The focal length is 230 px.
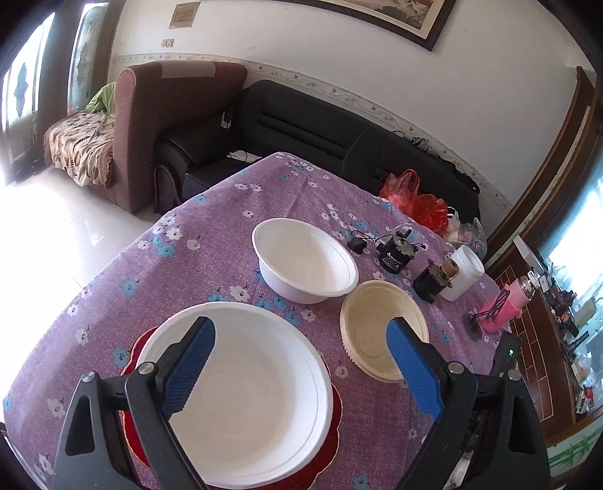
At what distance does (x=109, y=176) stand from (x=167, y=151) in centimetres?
42.6

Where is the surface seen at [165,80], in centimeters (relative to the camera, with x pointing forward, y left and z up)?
(74.9, 66.6, 85.6)

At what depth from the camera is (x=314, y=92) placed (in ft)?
4.398

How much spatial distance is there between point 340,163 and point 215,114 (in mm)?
916

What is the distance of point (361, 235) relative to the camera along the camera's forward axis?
1.608 feet

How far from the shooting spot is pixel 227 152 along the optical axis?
1.252 m

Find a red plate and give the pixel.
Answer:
[332,433]

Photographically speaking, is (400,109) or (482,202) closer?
(400,109)

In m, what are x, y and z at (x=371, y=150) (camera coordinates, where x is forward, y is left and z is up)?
(1.267, -0.430, 0.635)

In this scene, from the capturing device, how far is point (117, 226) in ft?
3.622

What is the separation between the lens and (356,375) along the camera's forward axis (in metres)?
0.267

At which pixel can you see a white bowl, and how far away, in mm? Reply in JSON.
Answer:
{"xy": [305, 264], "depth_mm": 355}

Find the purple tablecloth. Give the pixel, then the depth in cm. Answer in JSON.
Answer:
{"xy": [211, 225], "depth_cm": 34.2}

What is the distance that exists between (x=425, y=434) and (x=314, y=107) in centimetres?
157.7

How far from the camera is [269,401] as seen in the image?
0.177 m

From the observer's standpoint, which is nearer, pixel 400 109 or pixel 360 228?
pixel 360 228

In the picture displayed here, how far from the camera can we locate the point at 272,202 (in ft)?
1.489

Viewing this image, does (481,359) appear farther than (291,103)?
No

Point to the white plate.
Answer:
(248,392)

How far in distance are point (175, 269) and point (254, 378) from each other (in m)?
0.173

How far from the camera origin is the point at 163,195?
1198 millimetres
